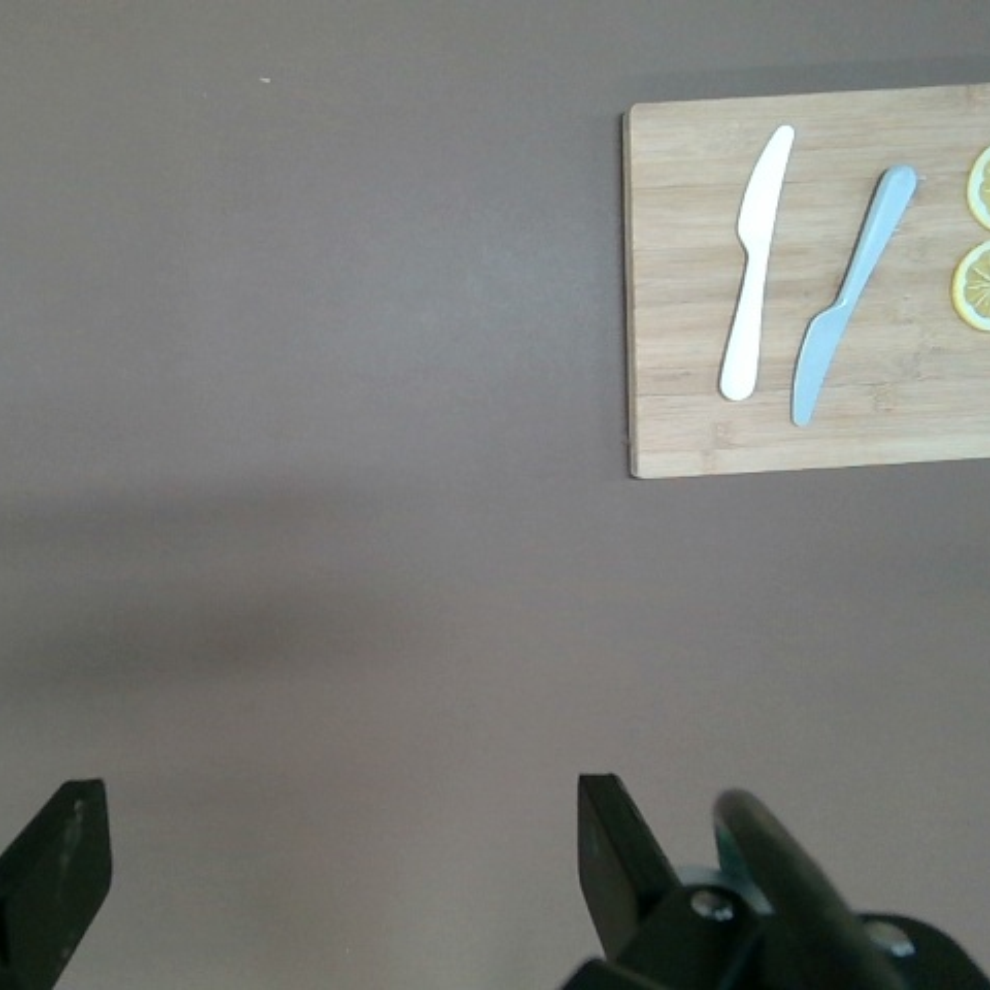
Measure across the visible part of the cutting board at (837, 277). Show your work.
Actual size: about 23.6 cm
Opposite edges: (828, 94), (848, 465)
Size in pixels = sqrt((848 - 828)^2 + (465 - 94)^2) = 372 px
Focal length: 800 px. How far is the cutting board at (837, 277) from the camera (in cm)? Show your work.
Distance from the camera = focal length * actual size / size in pixels = 800 * 23.6 / 372 = 50.8 cm
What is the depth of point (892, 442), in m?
0.530
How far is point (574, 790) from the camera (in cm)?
57.4
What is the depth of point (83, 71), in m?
0.498
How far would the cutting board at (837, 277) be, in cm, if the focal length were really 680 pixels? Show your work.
Distance from the camera = focal length * actual size / size in pixels = 680 * 23.6 / 372 = 43.1 cm
